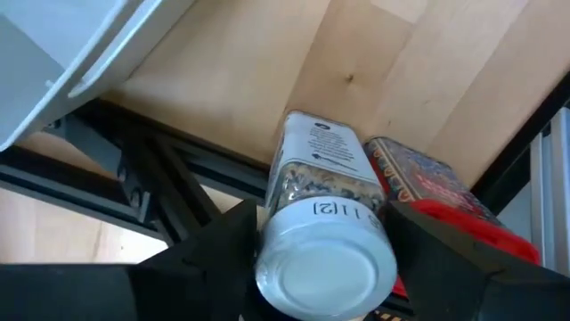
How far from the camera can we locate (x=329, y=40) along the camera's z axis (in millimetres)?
162

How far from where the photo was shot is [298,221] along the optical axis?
8.7cm

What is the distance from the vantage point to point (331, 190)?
0.105 meters

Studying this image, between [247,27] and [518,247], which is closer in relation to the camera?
[518,247]

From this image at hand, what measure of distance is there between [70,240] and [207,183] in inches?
5.72

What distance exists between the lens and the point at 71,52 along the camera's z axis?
164mm

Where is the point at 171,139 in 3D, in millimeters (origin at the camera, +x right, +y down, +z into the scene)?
(-70, -15, 173)

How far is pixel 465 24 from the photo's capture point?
0.156 meters

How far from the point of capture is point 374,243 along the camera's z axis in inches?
3.37

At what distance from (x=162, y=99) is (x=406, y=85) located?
0.491ft

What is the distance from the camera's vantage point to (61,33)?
160 mm

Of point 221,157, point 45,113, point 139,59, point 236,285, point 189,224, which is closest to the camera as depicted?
point 236,285

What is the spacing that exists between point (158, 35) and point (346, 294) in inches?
5.63

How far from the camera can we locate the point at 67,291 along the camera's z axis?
36 millimetres

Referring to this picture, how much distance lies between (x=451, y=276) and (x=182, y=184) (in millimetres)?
122

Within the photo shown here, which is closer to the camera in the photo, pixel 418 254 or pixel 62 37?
pixel 418 254

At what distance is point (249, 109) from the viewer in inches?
7.13

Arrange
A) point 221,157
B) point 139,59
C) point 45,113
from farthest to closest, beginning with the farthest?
point 221,157
point 139,59
point 45,113

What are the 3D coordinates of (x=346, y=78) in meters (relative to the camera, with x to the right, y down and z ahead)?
(0.035, -0.051, 0.171)

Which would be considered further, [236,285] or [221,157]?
[221,157]

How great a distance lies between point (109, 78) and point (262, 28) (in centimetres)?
8.3

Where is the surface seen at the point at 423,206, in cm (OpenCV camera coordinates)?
(5.6, 1.7, 11.7)

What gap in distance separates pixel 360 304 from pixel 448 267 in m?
0.035
